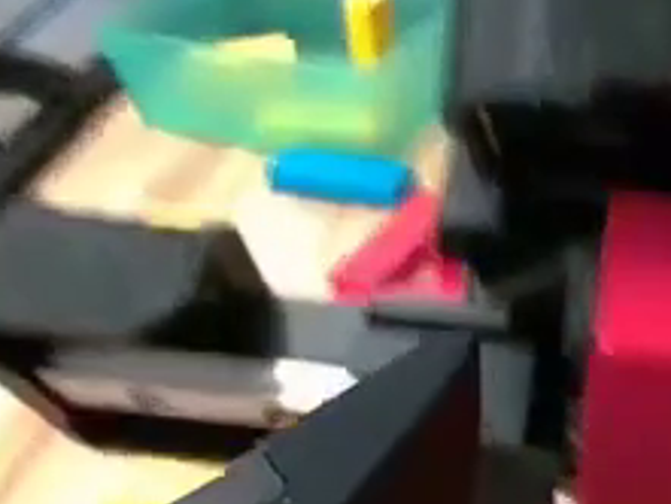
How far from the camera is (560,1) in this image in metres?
0.083

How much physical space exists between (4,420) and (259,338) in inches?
12.72

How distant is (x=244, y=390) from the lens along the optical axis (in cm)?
13.9

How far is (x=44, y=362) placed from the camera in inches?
5.54

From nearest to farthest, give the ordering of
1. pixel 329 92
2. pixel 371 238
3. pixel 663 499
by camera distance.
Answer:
pixel 663 499
pixel 371 238
pixel 329 92

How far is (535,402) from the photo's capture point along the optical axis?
12.2cm

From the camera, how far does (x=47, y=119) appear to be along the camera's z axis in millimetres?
618

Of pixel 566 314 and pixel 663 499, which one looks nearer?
pixel 663 499

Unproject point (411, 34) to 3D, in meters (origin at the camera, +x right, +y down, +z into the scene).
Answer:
(0.042, -0.119, 0.544)

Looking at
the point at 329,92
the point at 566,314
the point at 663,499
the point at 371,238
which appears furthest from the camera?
the point at 329,92

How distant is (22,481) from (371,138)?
24.0cm

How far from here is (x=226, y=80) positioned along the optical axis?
0.564 meters

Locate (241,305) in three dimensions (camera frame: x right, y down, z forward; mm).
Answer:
(-12, 7, 144)

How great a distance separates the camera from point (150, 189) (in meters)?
0.571

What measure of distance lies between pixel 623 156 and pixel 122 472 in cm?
34.3

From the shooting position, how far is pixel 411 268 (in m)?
0.458

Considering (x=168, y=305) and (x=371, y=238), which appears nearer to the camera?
(x=168, y=305)

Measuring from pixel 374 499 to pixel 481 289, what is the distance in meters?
0.069

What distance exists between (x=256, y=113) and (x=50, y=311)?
44.3 centimetres

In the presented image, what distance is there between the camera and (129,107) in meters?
0.654

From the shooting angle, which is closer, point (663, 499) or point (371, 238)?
point (663, 499)

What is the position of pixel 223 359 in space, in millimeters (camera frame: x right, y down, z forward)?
(-14, 14, 140)

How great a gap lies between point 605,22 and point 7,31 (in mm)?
3121
